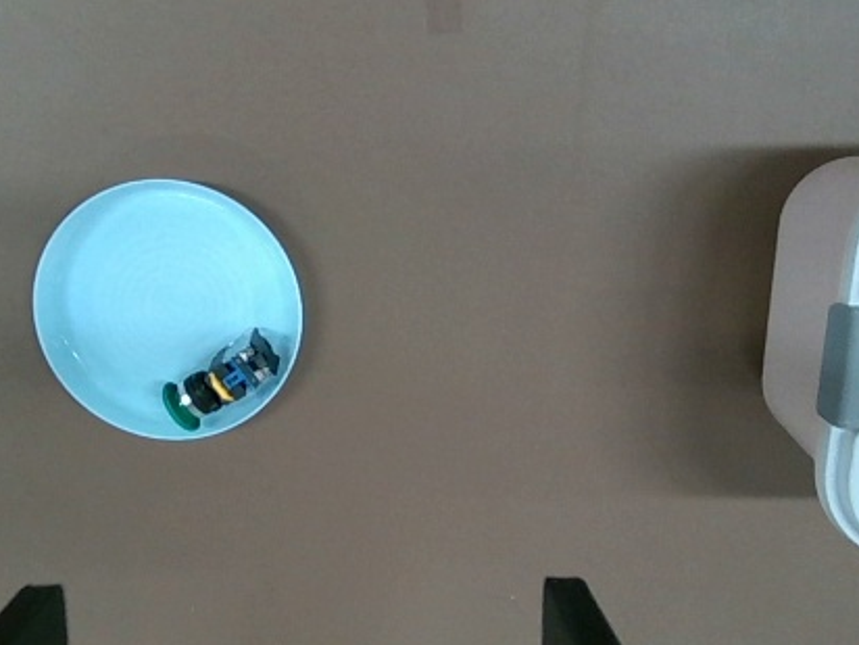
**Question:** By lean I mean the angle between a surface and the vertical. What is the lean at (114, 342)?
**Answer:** 88 deg

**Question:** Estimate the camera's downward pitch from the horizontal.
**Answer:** 74 deg

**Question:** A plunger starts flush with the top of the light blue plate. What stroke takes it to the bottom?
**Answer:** 1.5 cm

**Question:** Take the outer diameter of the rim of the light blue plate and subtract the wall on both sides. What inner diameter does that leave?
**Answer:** 17.3 cm

